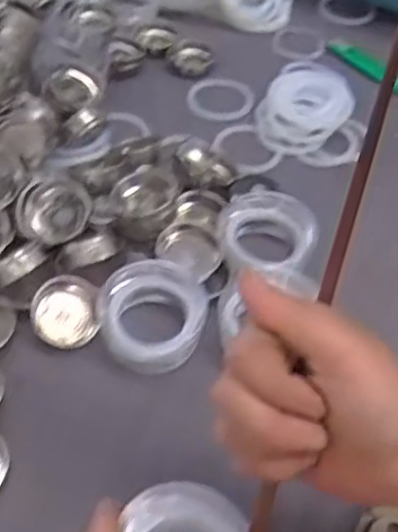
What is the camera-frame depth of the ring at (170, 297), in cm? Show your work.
Edges: (153, 259), (153, 374)
Physical span parallel to the image plane ≈ 7.5 cm
Span in the image = 374 - 259 = 115 px
Focal length ≈ 690 px
Depth = focal length · physical span / span in the image = 690 · 7.5 / 115 = 45.0 cm
